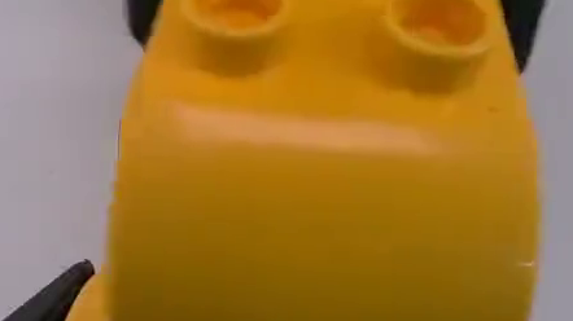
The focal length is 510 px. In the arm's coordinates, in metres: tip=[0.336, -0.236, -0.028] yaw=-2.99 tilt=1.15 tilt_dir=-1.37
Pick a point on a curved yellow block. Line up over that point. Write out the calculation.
Curved yellow block: pixel (324, 242)
Spot straight below the gripper: (260, 286)
Error right in the picture ≈ 0.011 m
Error up in the picture ≈ -0.018 m (measured parallel to the ground, though from here the point appears above the landing spot)
Picture right, in the arm's axes = (cos(yaw), sin(yaw)) = (cos(-2.99), sin(-2.99)) = (-0.989, -0.151)
Picture up, in the arm's axes = (-sin(yaw), cos(yaw)) = (0.151, -0.989)
Move = error right × picture right + error up × picture up = 0.011 × (-0.989, -0.151) + (-0.018) × (0.151, -0.989) = (-0.014, 0.016) m
Target = tip + move = (0.336, -0.236) + (-0.014, 0.016) = (0.322, -0.220) m
Length of the move = √((-0.014)² + 0.016²) = 0.021 m
Lined up before the move (within 0.02 m)? 0.021 ≥ 0.02, so no
